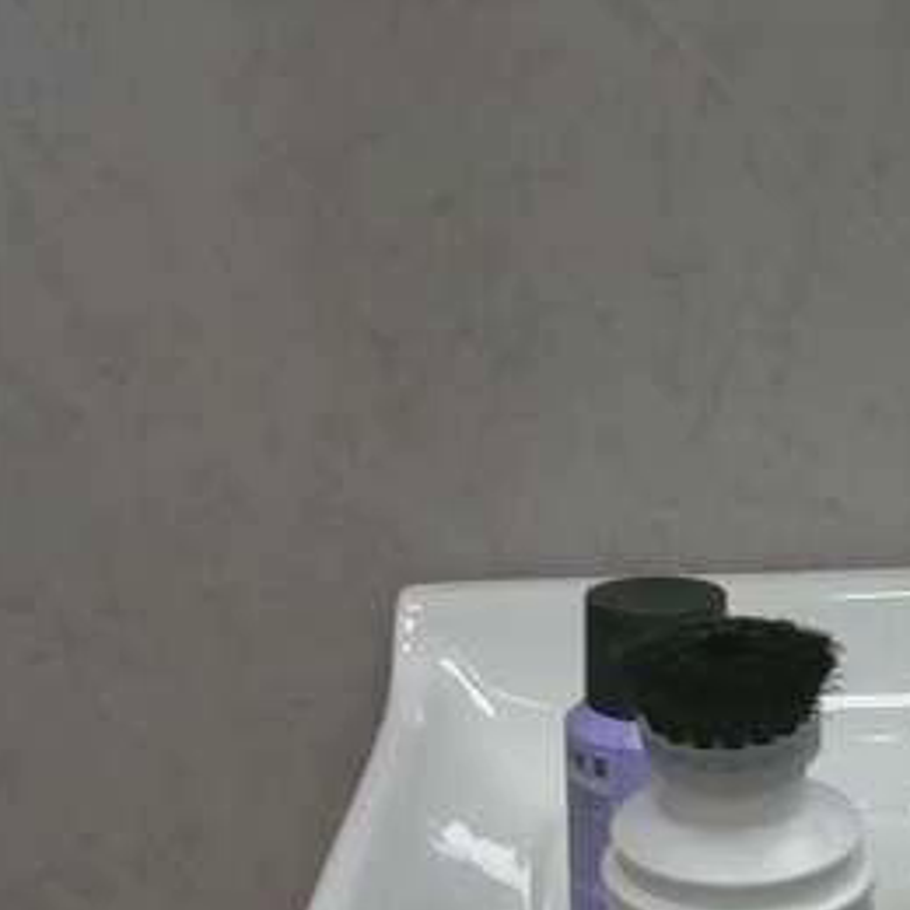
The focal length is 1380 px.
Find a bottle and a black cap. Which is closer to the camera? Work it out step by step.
Bottle: pixel (736, 869), depth ~ 19.6 cm
Black cap: pixel (628, 610), depth ~ 31.3 cm
Comparison: 19.6 < 31.3
Answer: bottle
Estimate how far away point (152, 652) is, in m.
0.563
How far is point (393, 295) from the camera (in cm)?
51.8
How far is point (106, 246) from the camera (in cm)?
51.6
